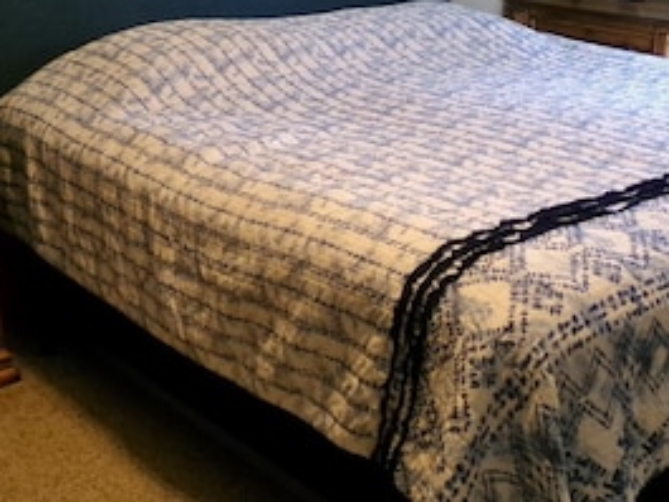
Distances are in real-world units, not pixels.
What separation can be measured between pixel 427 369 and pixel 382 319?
0.40ft

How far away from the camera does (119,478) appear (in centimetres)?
251

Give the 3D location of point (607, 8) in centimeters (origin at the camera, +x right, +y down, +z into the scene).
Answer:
(108, -96, 422)

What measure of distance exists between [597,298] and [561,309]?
81 mm

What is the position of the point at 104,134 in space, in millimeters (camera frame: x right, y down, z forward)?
(-574, -291, 2669)

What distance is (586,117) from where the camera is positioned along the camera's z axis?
109 inches

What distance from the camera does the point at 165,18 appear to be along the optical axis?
337 centimetres

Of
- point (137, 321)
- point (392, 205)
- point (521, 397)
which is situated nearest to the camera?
point (521, 397)

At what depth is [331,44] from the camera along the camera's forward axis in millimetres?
3319

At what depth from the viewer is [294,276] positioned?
203 cm

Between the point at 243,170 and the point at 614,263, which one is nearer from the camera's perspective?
the point at 614,263

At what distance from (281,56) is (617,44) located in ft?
5.38

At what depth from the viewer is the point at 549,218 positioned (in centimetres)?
201

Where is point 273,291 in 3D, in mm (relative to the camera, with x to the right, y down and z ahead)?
(-116, 74, 2075)

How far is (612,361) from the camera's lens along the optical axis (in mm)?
1790

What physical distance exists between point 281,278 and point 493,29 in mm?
1934

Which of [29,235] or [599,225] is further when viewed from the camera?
[29,235]

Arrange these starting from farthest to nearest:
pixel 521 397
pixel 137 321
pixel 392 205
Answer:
1. pixel 137 321
2. pixel 392 205
3. pixel 521 397

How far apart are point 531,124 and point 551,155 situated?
29cm

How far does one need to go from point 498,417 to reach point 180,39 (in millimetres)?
1746

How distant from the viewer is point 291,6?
3689 millimetres

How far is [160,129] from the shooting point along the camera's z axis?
104 inches

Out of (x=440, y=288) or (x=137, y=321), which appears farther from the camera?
(x=137, y=321)
